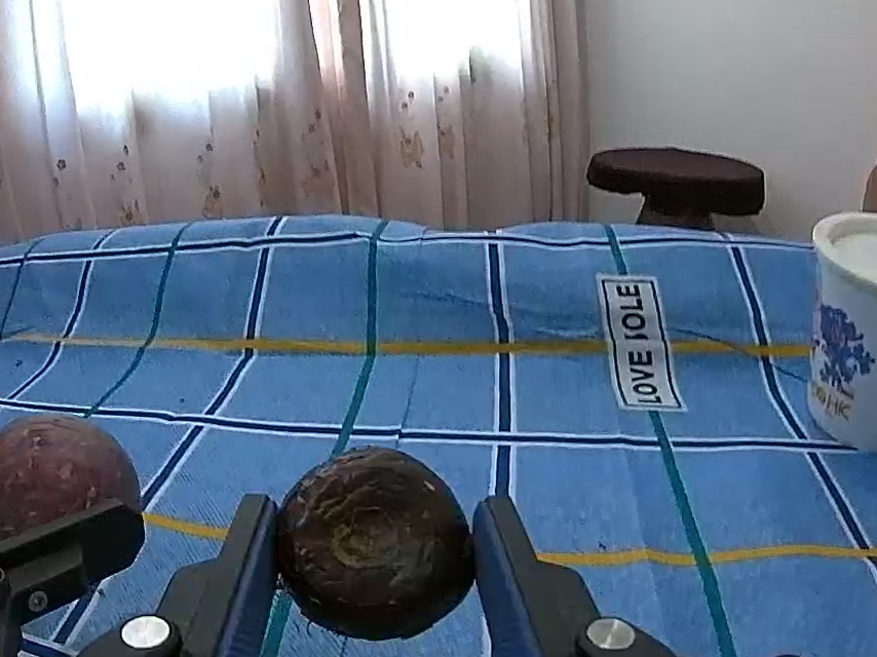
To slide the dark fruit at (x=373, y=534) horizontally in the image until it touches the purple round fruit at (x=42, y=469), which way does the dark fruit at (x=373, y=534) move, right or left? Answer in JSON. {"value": "left"}
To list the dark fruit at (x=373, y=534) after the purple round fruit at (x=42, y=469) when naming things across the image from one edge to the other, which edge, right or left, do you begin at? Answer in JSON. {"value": "left"}
